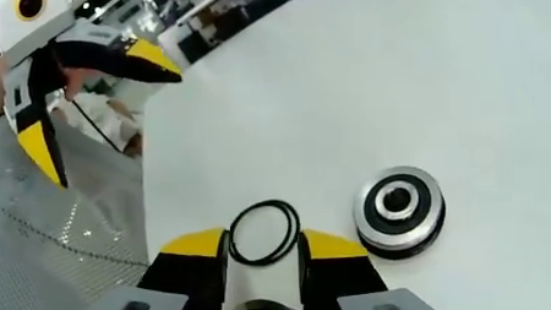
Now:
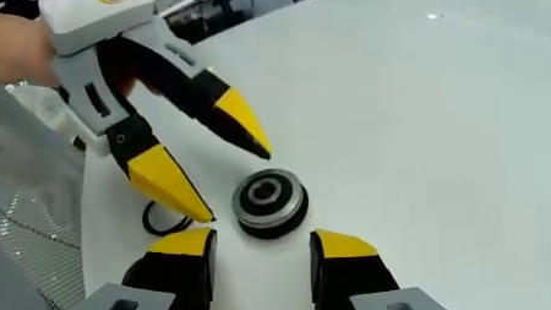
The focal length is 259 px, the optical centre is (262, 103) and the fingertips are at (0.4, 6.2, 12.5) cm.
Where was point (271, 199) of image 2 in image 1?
[406, 211]
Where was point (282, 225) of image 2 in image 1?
[417, 245]
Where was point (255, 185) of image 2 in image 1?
[383, 191]
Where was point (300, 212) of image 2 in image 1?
[438, 223]
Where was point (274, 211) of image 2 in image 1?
[412, 227]
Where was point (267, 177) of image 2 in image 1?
[397, 179]
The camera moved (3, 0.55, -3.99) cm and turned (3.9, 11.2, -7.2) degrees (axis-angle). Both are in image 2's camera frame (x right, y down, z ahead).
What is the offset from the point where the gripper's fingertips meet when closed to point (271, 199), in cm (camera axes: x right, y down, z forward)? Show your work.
In image 1: (406, 211)
Lens distortion: too large to triangulate
Depth by eye: about 13.6 cm
Right of the camera: about 0.5 cm
Down from the camera: about 5.3 cm
From the fingertips = (right, down, depth) - fingertips = (0.5, 5.3, 13.6) - (0.4, 6.2, 12.5) = (0.1, -0.9, 1.1) cm
Between the fingers? maybe
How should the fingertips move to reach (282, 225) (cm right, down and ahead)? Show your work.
In image 1: (417, 245)
Lens distortion: too large to triangulate
Depth by eye: about 12.9 cm
Right of the camera: about 1.1 cm
Down from the camera: about 6.6 cm
From the fingertips = (right, down, depth) - fingertips = (1.1, 6.6, 12.9) - (0.4, 6.2, 12.5) = (0.7, 0.4, 0.4) cm
Between the fingers? yes
